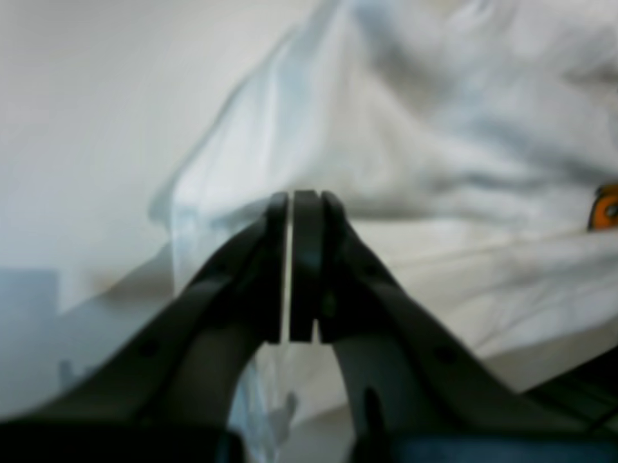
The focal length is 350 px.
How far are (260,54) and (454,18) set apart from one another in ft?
0.319

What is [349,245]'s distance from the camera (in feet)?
0.310

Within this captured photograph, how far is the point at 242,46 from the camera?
0.466ft

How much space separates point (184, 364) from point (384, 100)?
5.52 inches

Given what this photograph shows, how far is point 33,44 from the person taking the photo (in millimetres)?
117

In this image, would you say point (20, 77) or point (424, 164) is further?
point (424, 164)

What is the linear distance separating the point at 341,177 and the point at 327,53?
0.054 meters

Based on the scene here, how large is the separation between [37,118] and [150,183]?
43 millimetres

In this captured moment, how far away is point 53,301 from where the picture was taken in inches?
5.08

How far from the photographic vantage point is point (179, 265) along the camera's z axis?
14.3 cm

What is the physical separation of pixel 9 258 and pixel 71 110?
2.27 inches

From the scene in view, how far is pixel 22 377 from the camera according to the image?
0.422 feet

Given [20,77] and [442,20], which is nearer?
[20,77]

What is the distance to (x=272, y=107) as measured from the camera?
5.82 inches

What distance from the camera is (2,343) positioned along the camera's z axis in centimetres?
12.5

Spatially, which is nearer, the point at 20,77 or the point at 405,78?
the point at 20,77

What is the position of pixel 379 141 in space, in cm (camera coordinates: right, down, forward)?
(3.1, -4.0, 15.7)

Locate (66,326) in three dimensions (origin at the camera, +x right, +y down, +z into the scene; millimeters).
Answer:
(-94, 37, 132)

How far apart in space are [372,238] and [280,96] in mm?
76

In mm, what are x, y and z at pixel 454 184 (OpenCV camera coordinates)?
(72, -23, 176)

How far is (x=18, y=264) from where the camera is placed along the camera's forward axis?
12.4 cm
